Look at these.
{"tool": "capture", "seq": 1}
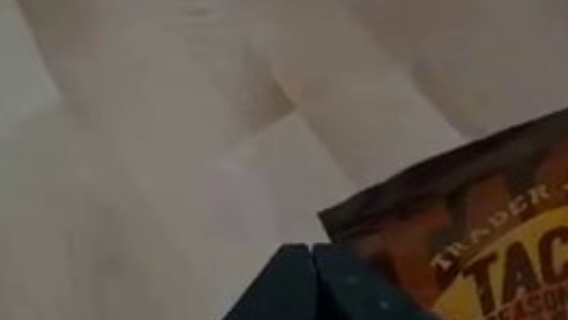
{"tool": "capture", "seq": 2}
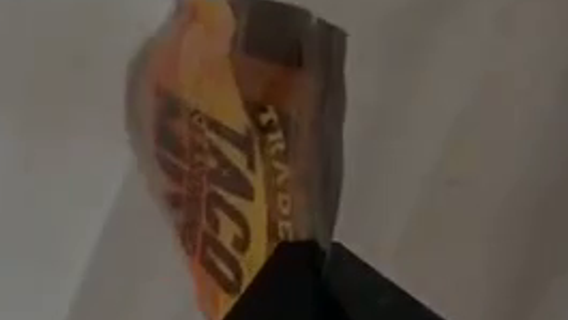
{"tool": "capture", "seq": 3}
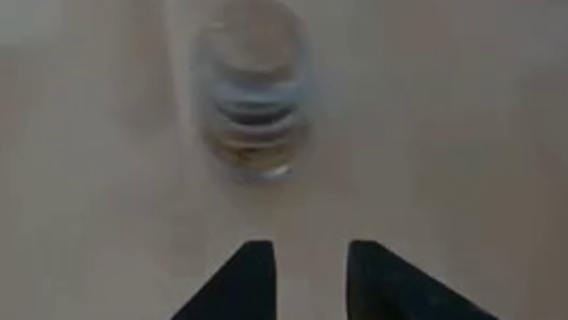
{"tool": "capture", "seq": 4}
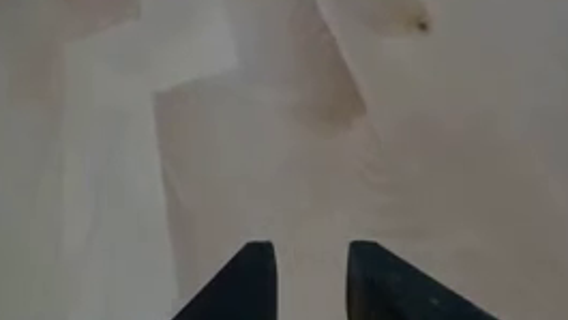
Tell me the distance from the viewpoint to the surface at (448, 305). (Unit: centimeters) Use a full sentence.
The z-distance from the camera to the surface at (448, 305) is 8.2 centimeters.
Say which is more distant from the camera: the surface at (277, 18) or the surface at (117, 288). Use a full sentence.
Of the surface at (277, 18) and the surface at (117, 288), the one sitting further away is the surface at (277, 18).
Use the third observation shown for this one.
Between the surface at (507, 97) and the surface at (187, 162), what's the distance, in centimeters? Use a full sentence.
Between the surface at (507, 97) and the surface at (187, 162), the distance is 12.8 centimeters.
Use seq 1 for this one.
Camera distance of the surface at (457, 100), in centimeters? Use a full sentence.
The surface at (457, 100) has a depth from the camera of 27.0 centimeters.
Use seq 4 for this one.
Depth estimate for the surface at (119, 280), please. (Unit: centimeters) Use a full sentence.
The surface at (119, 280) has a depth from the camera of 25.3 centimeters.
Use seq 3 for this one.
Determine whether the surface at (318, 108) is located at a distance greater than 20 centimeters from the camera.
Yes.
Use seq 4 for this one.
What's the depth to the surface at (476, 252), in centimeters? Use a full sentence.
Relative to the camera, the surface at (476, 252) sits at a depth of 23.1 centimeters.
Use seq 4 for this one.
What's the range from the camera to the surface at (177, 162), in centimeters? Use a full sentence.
The distance from the camera to the surface at (177, 162) is 28.6 centimeters.
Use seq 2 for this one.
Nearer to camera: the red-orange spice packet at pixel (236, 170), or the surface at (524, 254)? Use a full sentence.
The nearer to the camera, of the red-orange spice packet at pixel (236, 170) and the surface at (524, 254), is the red-orange spice packet at pixel (236, 170).
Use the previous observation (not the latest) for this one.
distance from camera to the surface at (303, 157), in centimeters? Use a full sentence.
From the lens, the surface at (303, 157) is about 26.3 centimeters away.
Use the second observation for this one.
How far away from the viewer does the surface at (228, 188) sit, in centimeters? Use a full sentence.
The surface at (228, 188) appears at a camera distance of 12.7 centimeters.
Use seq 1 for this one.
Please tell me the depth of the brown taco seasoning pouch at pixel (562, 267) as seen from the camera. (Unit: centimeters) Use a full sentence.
The distance between the lens and the brown taco seasoning pouch at pixel (562, 267) is 15.7 centimeters.
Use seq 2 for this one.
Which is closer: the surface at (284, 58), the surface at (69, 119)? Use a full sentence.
Checking the surface at (284, 58) against the surface at (69, 119), the one with less depth is the surface at (284, 58).
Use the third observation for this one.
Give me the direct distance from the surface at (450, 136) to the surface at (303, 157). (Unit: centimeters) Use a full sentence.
The segment joining the surface at (450, 136) and the surface at (303, 157) has a length of 5.7 centimeters.
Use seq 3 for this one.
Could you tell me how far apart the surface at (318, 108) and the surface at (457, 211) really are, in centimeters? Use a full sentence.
The surface at (457, 211) lies at a distance from the surface at (318, 108) of about 6.5 centimeters.
